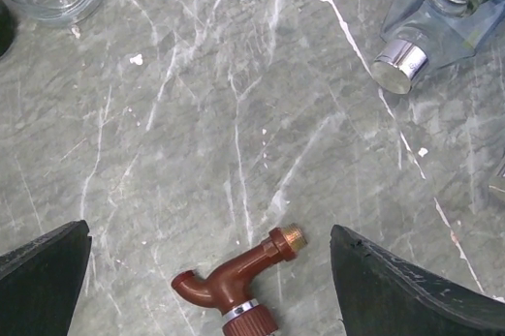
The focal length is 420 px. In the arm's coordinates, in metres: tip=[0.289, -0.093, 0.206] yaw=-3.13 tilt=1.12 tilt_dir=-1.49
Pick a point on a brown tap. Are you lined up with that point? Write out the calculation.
Brown tap: at (222, 292)
Spot straight below the gripper: (248, 257)
Offset right in the picture: about -0.020 m
Offset up in the picture: about -0.027 m
Picture right, in the arm's axes = (cos(yaw), sin(yaw)) = (cos(-3.13), sin(-3.13)) = (-1.000, -0.012)
Picture up, in the arm's axes = (-sin(yaw), cos(yaw)) = (0.012, -1.000)
Move = offset right * picture right + offset up * picture up = -0.020 * (-1.000, -0.012) + (-0.027) * (0.012, -1.000) = (0.020, 0.027) m
Target = tip + move = (0.289, -0.093) + (0.020, 0.027) = (0.309, -0.066) m
Distance to move = sqrt(0.020^2 + 0.027^2) = 0.034 m
Lined up (within 0.02 m)? 0.034 >= 0.02, so no
